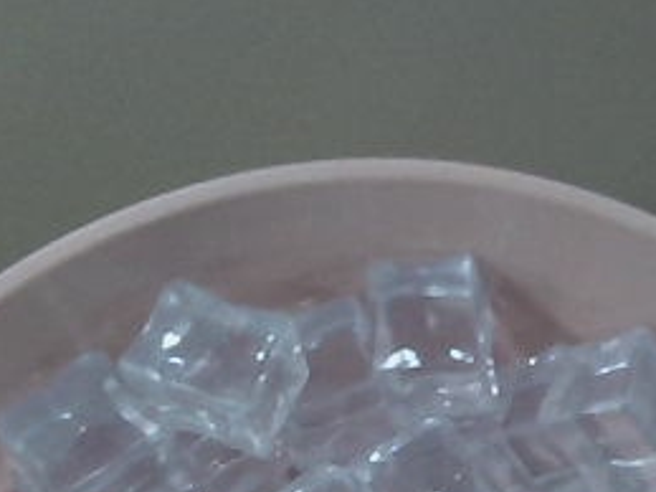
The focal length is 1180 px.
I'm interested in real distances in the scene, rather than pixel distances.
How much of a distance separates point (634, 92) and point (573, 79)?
0.016 meters

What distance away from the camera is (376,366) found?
0.221 m

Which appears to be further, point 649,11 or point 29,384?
point 649,11

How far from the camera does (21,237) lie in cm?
28.3

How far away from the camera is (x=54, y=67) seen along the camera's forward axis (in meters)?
0.294

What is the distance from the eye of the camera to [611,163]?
0.293 m

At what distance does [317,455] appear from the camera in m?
0.222

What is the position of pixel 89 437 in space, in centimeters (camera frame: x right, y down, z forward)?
(-4.2, 3.4, 20.8)

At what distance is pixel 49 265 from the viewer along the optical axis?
18.3cm

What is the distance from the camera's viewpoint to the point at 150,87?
29.4cm

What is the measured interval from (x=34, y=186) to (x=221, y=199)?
0.111 metres

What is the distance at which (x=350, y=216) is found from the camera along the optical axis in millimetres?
200

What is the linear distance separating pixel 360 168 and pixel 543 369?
0.199 feet

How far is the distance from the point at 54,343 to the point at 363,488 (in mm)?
62

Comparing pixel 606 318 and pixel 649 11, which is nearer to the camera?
pixel 606 318

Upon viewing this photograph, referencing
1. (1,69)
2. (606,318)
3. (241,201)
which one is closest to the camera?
(241,201)

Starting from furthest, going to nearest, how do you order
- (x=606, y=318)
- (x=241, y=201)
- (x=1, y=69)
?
(x=1, y=69)
(x=606, y=318)
(x=241, y=201)

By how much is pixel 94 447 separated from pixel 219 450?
0.072ft

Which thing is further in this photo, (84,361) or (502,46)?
(502,46)

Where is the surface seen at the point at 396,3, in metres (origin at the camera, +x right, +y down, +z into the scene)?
(0.017, -0.060, 0.303)

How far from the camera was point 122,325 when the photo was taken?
20.8 cm

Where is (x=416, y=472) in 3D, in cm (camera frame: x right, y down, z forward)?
(1.7, 4.3, 22.0)

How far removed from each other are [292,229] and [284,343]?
21 mm
